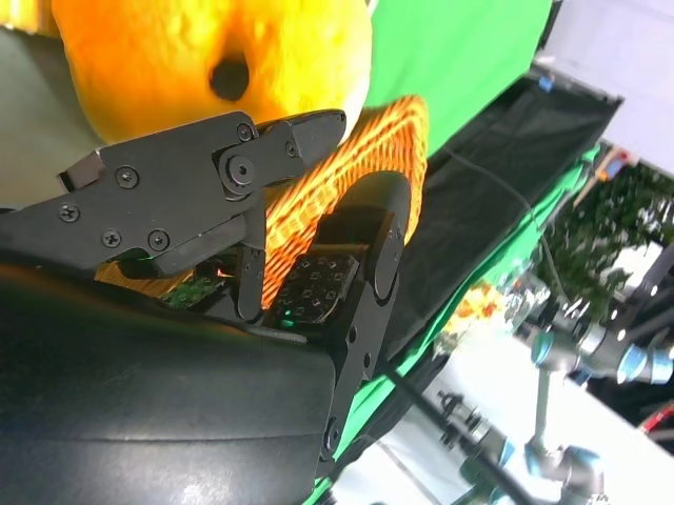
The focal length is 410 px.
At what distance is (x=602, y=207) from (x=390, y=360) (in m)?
3.95

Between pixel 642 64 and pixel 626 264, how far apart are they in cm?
224.8

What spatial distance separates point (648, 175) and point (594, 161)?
3664 millimetres

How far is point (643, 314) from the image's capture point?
212.87 inches

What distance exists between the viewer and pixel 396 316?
2.643 feet

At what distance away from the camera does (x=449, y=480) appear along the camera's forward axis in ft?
4.84

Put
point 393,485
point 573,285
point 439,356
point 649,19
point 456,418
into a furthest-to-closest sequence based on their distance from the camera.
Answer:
point 573,285 > point 649,19 > point 393,485 > point 456,418 > point 439,356

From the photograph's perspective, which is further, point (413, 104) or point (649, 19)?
point (649, 19)

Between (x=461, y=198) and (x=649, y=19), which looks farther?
(x=649, y=19)

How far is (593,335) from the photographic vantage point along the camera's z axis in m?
0.95

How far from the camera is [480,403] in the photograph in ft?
5.38

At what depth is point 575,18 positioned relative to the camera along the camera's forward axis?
2146mm

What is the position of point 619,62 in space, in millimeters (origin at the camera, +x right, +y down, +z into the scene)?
(1441, -984, 2106)

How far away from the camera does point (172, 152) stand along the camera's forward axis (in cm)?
9.6

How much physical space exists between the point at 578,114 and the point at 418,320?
0.62 m

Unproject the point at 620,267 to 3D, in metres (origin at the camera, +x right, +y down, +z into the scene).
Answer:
(2.533, 0.149, 3.694)

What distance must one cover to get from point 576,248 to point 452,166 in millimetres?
3487

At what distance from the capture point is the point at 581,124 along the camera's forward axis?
93.7cm

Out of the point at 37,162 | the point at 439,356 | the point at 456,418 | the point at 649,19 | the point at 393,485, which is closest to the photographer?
the point at 37,162

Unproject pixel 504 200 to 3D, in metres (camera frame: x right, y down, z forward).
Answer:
(0.351, -0.111, 0.884)

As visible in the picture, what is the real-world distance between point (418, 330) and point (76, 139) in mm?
706

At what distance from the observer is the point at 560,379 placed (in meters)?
1.30
